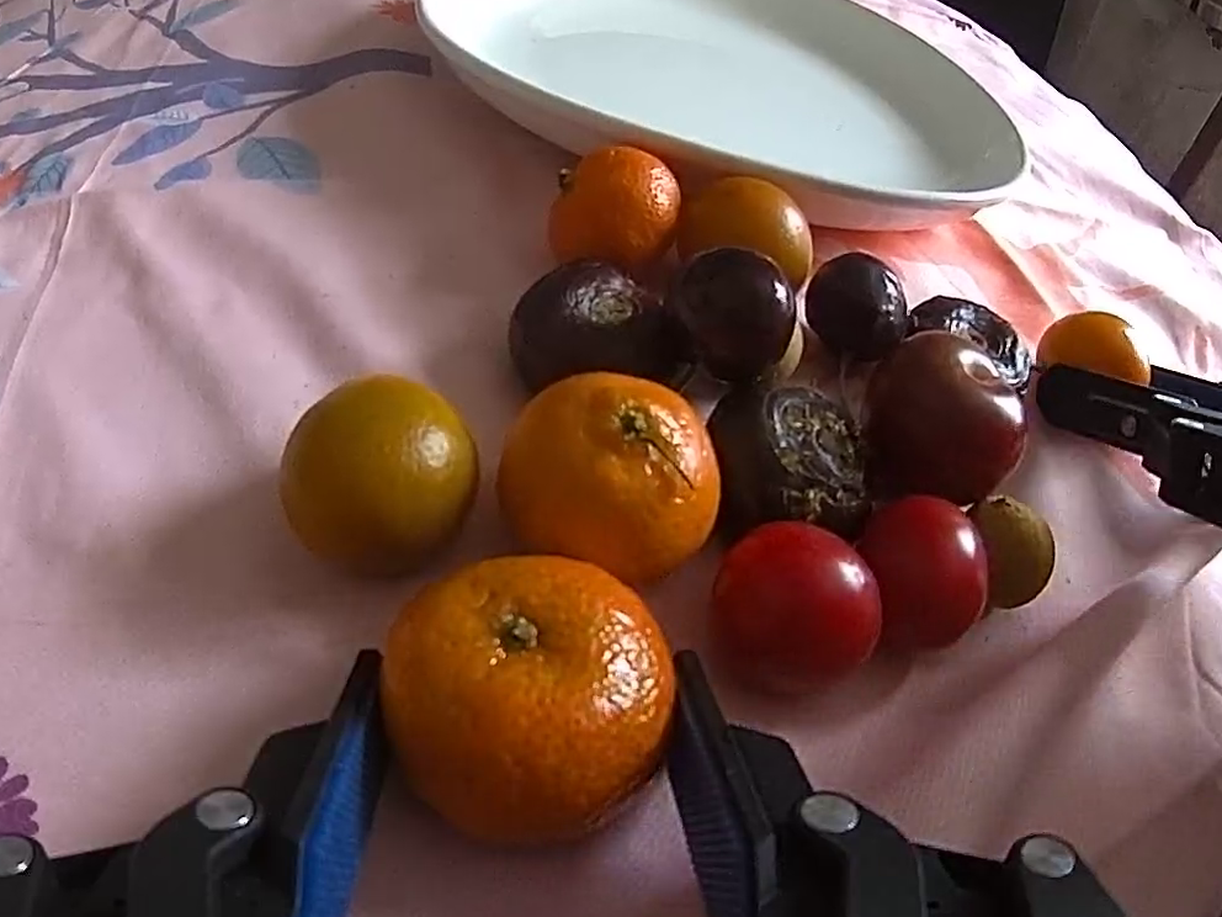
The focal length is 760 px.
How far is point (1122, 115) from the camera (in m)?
1.08
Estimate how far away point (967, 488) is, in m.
0.14
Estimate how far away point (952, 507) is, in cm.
13.6
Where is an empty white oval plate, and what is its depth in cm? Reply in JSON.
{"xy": [722, 74], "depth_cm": 29.0}
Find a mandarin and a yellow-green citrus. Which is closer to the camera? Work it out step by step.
Mandarin: at (527, 695), depth ≈ 9.6 cm
Yellow-green citrus: at (377, 476), depth ≈ 12.3 cm
Comparison: 9.6 < 12.3
Closer: mandarin
